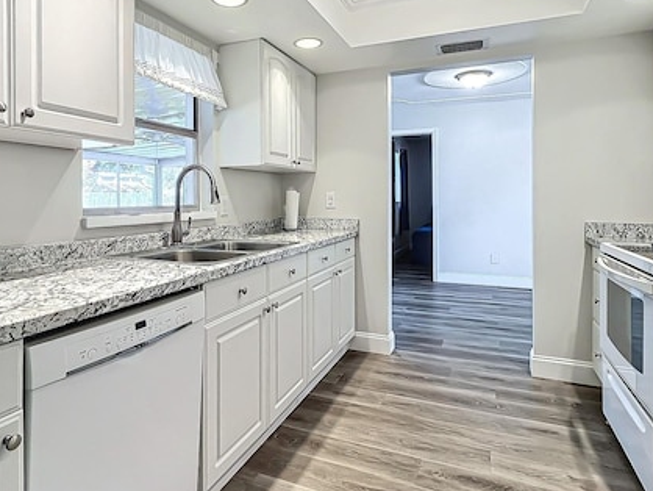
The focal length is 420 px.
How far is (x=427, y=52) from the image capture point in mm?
2898

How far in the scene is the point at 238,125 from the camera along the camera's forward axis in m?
2.58

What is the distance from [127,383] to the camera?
1.16 metres

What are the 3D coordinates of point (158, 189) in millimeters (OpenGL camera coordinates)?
(-951, 319, -2299)

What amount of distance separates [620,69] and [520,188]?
283 cm

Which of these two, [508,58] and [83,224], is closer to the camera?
[83,224]

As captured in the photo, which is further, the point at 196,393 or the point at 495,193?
the point at 495,193

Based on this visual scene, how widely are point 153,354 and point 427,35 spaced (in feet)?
7.86

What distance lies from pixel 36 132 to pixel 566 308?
10.2ft

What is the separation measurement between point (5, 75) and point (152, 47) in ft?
3.28

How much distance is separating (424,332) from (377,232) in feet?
3.64

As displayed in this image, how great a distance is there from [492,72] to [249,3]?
9.20ft

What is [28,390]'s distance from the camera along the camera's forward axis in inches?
35.6

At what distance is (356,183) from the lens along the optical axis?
3.34 metres

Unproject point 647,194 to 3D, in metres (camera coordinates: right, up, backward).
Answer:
(1.94, 0.33, -2.73)

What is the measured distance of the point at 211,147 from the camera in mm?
2612

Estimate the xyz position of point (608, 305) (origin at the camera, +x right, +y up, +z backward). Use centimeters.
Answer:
(140, -28, -230)

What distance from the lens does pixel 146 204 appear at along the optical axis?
220 cm

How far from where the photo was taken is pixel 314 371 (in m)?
2.58

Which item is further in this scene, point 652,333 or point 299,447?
point 299,447

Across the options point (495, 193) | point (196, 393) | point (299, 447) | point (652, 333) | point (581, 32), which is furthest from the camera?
point (495, 193)

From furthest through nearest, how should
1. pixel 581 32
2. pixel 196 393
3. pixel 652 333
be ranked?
pixel 581 32, pixel 652 333, pixel 196 393

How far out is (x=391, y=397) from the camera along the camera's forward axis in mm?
2652
